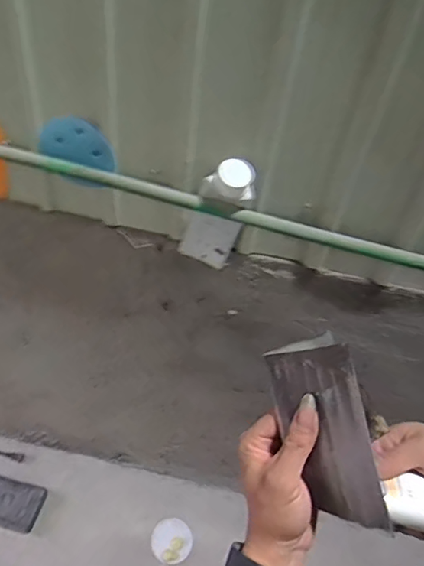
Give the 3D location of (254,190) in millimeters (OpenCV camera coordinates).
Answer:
(60, -133, 698)

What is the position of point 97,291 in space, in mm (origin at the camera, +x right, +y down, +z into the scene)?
(-225, 16, 942)

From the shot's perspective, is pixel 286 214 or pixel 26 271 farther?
pixel 26 271

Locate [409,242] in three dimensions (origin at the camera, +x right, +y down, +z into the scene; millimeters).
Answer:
(305, -62, 761)

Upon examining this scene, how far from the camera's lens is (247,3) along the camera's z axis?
1.771 ft

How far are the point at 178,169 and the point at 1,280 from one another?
0.49 m

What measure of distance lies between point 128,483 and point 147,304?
740mm

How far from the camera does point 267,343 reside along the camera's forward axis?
0.95 metres

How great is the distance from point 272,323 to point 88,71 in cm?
53.1

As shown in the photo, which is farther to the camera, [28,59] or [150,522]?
[150,522]

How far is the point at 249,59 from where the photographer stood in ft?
1.92

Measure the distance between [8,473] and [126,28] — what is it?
1.32 meters

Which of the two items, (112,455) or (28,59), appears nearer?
(28,59)

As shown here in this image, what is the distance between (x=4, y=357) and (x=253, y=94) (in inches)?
34.14

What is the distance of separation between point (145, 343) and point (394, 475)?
2.233 feet

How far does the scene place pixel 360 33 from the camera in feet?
1.69

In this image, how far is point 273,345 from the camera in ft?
3.10

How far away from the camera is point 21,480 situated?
55.57 inches

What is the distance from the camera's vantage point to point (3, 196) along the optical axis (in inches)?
31.36

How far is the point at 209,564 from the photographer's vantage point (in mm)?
1342

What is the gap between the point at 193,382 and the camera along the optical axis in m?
1.09

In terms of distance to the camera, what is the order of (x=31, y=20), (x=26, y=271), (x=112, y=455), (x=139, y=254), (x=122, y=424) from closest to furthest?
1. (x=31, y=20)
2. (x=139, y=254)
3. (x=26, y=271)
4. (x=122, y=424)
5. (x=112, y=455)

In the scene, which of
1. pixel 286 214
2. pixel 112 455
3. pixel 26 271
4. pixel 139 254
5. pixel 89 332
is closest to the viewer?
pixel 286 214
